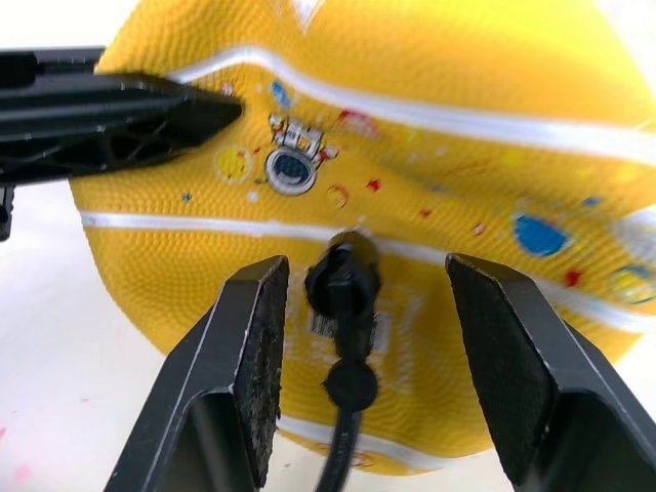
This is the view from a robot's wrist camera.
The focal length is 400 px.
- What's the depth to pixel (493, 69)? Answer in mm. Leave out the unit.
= 79
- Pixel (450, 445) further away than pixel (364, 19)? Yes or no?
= yes
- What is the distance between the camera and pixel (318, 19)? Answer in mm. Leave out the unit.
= 88
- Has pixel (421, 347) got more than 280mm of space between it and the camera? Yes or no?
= no
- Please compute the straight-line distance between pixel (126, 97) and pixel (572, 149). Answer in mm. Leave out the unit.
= 108
